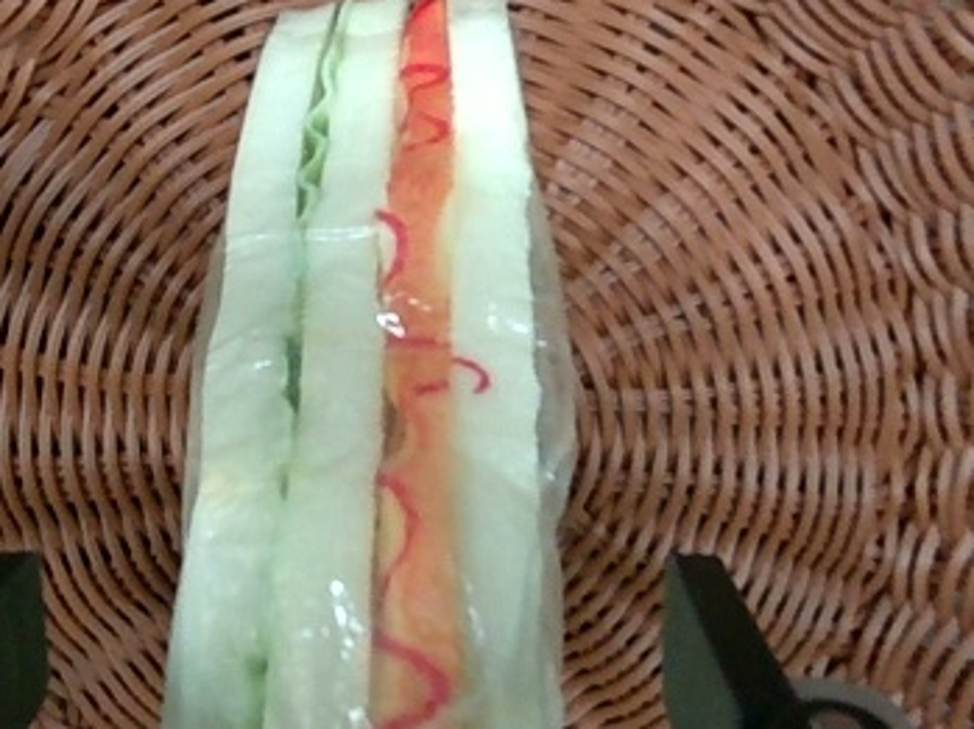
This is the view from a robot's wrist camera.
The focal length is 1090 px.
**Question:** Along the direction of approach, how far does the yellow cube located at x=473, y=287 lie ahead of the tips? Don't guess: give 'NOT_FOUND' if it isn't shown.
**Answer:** NOT_FOUND

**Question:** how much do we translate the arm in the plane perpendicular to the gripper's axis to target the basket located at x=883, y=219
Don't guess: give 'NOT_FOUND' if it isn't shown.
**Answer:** right: 10.9 cm, up: 4.2 cm

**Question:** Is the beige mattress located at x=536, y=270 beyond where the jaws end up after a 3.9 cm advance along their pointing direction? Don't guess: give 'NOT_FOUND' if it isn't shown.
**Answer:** NOT_FOUND

